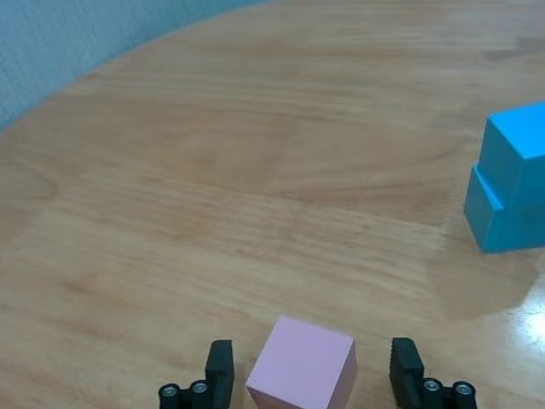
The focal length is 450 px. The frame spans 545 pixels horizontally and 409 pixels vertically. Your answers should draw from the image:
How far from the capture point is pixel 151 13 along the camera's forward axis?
0.465 meters

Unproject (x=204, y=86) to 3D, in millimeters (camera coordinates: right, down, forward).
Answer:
(-54, -94, 371)

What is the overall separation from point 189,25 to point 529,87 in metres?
0.317

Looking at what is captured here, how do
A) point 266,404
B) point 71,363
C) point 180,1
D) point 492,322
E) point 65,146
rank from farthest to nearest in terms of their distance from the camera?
1. point 180,1
2. point 65,146
3. point 71,363
4. point 492,322
5. point 266,404

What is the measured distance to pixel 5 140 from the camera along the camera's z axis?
1.207 feet

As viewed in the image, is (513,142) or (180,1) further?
(180,1)

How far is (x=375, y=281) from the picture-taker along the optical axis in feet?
0.690

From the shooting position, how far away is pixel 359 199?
251 millimetres

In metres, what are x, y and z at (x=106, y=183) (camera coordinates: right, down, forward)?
(-0.110, -0.014, 0.303)

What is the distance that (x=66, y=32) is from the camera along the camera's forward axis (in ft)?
1.331

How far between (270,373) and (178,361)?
6.2 centimetres

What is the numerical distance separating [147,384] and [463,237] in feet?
0.534

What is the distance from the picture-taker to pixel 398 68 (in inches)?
13.29

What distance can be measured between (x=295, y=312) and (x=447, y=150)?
5.37 inches

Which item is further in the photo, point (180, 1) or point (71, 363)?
point (180, 1)

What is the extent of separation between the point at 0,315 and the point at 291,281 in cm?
15.6

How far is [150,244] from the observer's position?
25.4 cm

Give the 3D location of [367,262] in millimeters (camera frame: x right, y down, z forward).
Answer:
(46, 29, 219)

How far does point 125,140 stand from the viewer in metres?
0.336

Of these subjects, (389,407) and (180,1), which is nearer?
(389,407)

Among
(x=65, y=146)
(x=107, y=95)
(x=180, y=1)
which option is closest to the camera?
(x=65, y=146)

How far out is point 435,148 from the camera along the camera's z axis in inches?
10.60

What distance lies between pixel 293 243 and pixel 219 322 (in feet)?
0.186
